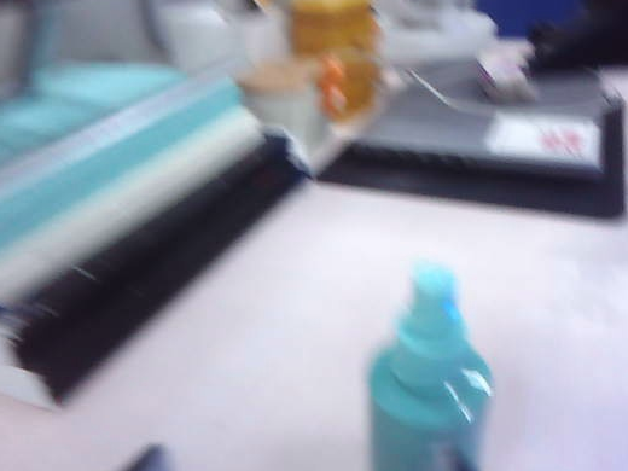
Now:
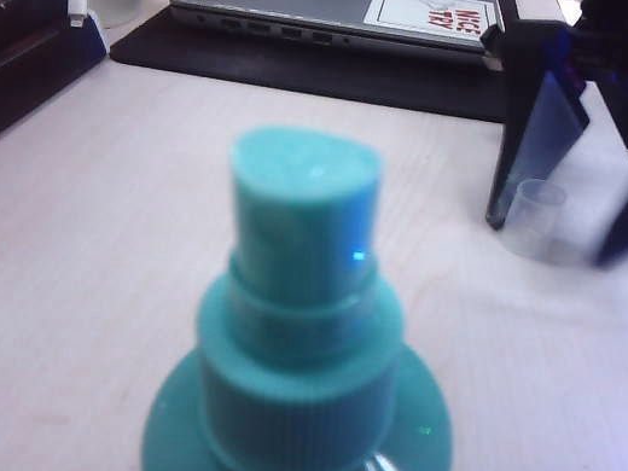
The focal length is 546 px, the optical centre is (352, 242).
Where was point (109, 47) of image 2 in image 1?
[314, 176]
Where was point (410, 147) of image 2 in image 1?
[516, 240]
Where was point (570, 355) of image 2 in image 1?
[611, 380]
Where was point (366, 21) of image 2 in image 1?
[489, 149]
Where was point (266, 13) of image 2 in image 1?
[416, 148]
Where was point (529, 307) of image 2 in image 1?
[588, 349]
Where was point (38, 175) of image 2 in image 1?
[280, 259]
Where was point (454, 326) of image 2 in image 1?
[532, 357]
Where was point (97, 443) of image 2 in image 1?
[324, 399]
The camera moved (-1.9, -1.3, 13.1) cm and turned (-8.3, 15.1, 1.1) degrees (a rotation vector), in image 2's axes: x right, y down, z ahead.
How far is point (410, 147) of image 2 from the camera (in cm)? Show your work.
In image 1: (516, 240)
Lens distortion: small
Corrected for the turn = (516, 240) rotated by (8.3, -15.1, -1.1) degrees = (367, 160)
Parallax in x = 367 - 410 = -43 px
Pixels from centre = 367 - 352 = 15 px
Depth = (focal length * move right - pixels from centre * move ahead) / parallax = (546 * (-1.9) - 15 * 13.1) / (-43) = (-1037.4 - 196.5) / (-43) = -1233.9 / (-43) = 28.7 cm
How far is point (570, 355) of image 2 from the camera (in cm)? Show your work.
In image 1: (611, 380)
Lens distortion: small
Corrected for the turn = (611, 380) rotated by (8.3, -15.1, -1.1) degrees = (449, 287)
Parallax in x = 449 - 570 = -121 px
Pixels from centre = 449 - 352 = 97 px
Depth = (focal length * move right - pixels from centre * move ahead) / parallax = (546 * (-1.9) - 97 * 13.1) / (-121) = (-1037.4 - 1270.7) / (-121) = -2308.1 / (-121) = 19.1 cm
